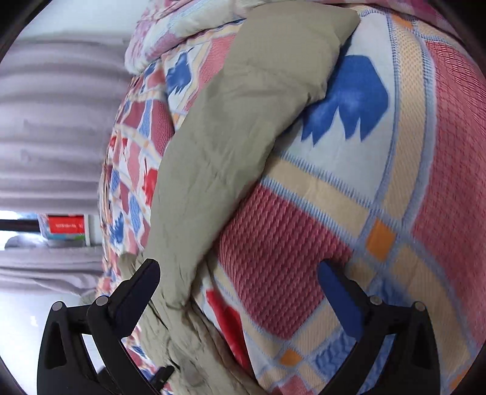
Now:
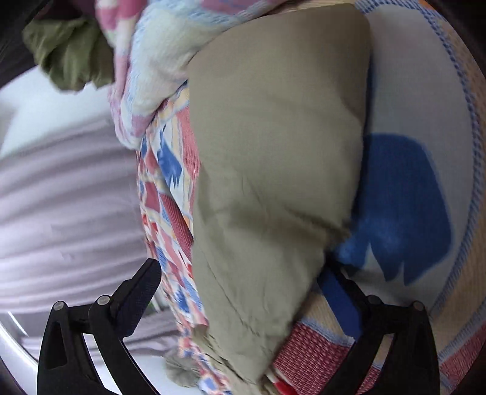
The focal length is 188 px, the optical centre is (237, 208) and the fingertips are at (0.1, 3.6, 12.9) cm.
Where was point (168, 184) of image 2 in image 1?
[168, 93]
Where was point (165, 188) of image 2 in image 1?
[162, 96]
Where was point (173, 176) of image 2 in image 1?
[178, 87]
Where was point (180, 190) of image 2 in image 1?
[180, 96]
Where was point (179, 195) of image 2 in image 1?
[177, 99]
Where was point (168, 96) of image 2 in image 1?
[210, 27]
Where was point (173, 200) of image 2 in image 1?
[167, 105]
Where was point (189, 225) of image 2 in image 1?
[178, 121]
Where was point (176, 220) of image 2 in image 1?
[160, 123]
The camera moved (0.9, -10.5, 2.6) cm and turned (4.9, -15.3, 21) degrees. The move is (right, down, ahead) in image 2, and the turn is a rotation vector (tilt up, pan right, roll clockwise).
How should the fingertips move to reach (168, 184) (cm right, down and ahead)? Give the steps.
Match in image 1: (168, 93)
Lens distortion: too large to triangulate
Estimated depth ≈ 32.4 cm
Right of the camera ≈ -12.6 cm
Down from the camera ≈ -4.2 cm
From the fingertips = (right, down, depth) - fingertips = (-12.6, -4.2, 32.4) - (0.1, 3.6, 12.9) = (-12.7, -7.8, 19.5) cm
Is that point where the fingertips would close? no
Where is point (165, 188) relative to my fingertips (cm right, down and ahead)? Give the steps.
Match in image 1: (162, 96)
Lens distortion: too large to triangulate
Estimated depth ≈ 34.5 cm
Right of the camera ≈ -14.0 cm
Down from the camera ≈ -3.8 cm
From the fingertips = (right, down, depth) - fingertips = (-14.0, -3.8, 34.5) - (0.1, 3.6, 12.9) = (-14.1, -7.4, 21.6) cm
Is that point where the fingertips would close? no
